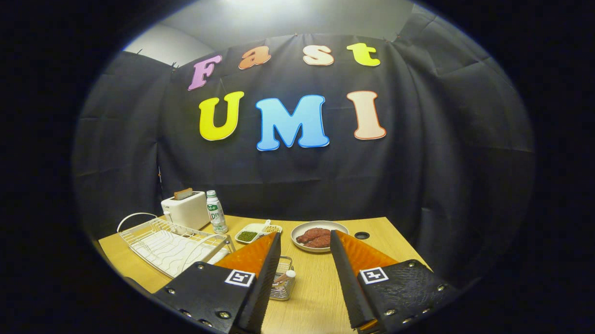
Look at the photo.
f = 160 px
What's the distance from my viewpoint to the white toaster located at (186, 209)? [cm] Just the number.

47.5

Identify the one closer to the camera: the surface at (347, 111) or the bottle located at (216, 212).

bottle located at (216, 212)

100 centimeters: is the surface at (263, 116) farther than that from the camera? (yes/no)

No

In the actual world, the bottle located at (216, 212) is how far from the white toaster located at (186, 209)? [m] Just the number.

0.124

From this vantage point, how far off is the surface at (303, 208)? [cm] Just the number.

74.7

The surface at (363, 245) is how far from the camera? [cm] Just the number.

10.3

